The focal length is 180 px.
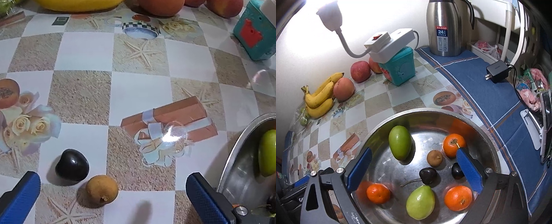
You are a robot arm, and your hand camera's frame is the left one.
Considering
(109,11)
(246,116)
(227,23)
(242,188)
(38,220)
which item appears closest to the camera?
(38,220)

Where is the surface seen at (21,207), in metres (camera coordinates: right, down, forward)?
(-0.060, 0.051, 0.068)

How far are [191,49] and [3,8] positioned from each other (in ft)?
1.014

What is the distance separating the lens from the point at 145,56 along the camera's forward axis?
0.672 ft

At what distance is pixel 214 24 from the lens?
26.3cm

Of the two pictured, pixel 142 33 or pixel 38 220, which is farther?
pixel 142 33

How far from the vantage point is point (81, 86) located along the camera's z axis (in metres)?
0.178

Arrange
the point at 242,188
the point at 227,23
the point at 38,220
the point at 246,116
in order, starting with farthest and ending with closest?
the point at 227,23
the point at 246,116
the point at 242,188
the point at 38,220

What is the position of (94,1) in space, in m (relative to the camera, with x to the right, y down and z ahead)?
(-0.055, -0.158, 0.208)

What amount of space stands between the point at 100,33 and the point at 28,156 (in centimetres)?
17.1

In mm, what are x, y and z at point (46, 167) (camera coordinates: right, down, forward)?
(-85, 53, 144)

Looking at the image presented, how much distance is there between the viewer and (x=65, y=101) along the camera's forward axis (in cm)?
17.0

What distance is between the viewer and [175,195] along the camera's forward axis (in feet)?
0.502

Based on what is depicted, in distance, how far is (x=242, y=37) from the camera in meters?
0.246

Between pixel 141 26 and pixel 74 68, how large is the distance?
11.1cm

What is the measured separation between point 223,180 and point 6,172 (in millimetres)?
207

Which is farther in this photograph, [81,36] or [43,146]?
[81,36]

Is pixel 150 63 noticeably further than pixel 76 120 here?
Yes

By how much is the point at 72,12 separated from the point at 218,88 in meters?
0.231

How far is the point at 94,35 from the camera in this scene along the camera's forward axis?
0.675 feet

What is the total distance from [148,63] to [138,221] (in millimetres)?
170

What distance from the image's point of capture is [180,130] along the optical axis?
0.177m

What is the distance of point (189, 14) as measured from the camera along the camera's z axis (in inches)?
10.23
